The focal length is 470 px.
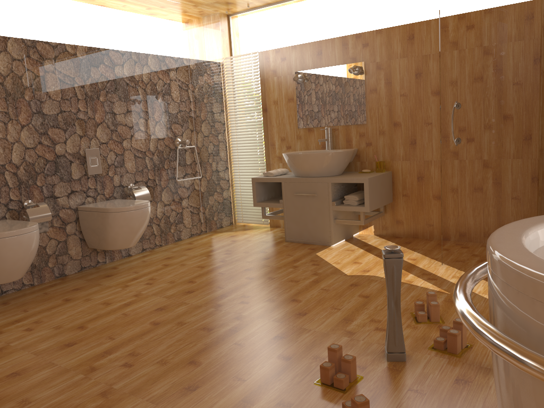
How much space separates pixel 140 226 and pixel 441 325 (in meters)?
2.21

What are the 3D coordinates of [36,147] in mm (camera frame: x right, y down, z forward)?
(-1651, -393, 3302)

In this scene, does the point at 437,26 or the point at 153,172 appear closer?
the point at 437,26

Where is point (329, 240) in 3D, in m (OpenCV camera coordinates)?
(0.48, 0.31, 3.92)

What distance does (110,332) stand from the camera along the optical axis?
96.1 inches

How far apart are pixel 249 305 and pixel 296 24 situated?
2935 millimetres

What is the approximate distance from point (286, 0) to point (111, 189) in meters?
2.42

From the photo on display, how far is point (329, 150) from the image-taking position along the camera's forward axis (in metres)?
4.21

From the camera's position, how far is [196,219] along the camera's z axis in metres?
4.63

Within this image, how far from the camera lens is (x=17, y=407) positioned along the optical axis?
1798 millimetres

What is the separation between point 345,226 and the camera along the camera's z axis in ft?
13.4

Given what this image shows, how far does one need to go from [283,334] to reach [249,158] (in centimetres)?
283

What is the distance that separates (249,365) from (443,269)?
167 centimetres

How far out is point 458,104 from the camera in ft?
9.83

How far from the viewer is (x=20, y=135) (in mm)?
3213

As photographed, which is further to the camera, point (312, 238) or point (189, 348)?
point (312, 238)

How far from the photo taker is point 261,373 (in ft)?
6.32

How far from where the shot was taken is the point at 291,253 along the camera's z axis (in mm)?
3783

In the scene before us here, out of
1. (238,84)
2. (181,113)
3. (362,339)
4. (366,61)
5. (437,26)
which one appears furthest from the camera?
(238,84)

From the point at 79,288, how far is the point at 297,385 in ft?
6.58

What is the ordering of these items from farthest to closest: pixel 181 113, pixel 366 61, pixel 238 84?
pixel 238 84 > pixel 181 113 > pixel 366 61

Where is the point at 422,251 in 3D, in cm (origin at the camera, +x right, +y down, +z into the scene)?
(114, 36, 358)

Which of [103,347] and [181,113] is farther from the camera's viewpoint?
[181,113]
